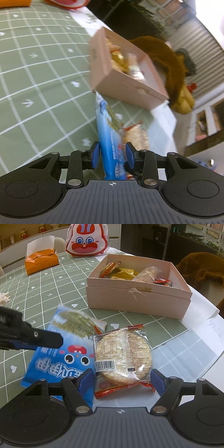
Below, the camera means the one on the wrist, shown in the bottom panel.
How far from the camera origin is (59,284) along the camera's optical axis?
0.343m

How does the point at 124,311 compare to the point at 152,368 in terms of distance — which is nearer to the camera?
the point at 152,368

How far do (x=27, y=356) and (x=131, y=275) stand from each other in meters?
0.284

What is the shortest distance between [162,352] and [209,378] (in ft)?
0.305

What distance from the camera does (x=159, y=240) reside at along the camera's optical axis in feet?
5.554

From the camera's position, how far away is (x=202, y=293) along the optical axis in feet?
1.769

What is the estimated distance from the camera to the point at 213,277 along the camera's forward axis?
0.436m

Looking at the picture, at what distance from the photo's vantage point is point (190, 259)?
1.744 ft

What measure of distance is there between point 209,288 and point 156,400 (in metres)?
0.644

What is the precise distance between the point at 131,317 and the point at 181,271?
613 mm

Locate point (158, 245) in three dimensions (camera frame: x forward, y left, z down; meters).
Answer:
(1.760, -0.759, -1.576)

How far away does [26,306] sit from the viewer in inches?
11.10

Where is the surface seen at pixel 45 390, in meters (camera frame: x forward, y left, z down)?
(0.068, 0.041, 0.033)

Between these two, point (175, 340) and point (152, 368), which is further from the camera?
point (175, 340)

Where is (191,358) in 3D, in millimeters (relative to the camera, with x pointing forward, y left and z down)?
(184, -129, 36)

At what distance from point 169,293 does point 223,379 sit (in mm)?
182

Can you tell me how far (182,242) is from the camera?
141.6 cm

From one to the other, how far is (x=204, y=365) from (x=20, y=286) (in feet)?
1.919

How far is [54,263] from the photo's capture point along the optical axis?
46.4cm

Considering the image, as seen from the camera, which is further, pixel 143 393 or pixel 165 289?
pixel 165 289

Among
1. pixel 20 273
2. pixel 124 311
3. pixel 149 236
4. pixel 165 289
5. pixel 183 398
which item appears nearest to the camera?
pixel 183 398

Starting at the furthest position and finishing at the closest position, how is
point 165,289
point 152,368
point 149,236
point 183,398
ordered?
point 149,236, point 165,289, point 152,368, point 183,398

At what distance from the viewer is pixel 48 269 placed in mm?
442
